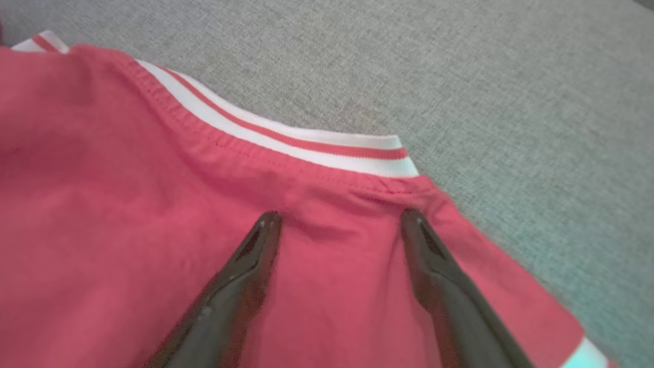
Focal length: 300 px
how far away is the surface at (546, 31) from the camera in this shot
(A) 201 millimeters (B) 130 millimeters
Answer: B
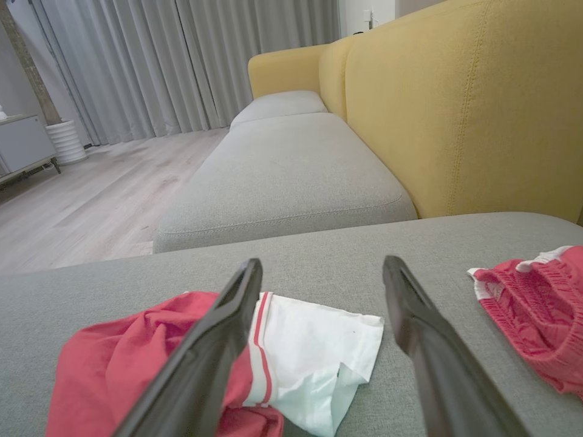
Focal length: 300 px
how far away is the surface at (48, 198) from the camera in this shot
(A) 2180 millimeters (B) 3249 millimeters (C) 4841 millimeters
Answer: A
